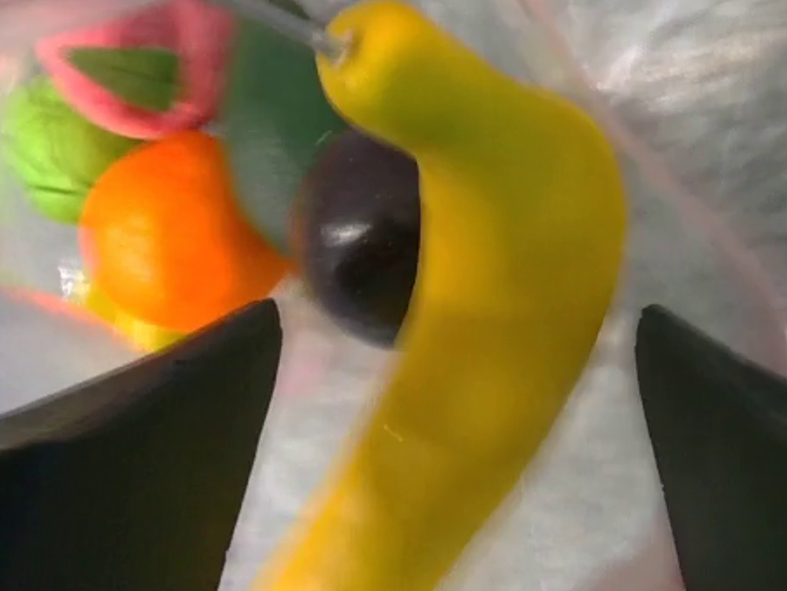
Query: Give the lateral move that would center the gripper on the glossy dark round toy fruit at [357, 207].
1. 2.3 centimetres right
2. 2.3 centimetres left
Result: 2
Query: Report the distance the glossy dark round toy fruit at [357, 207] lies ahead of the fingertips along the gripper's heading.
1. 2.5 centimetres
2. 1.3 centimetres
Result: 1
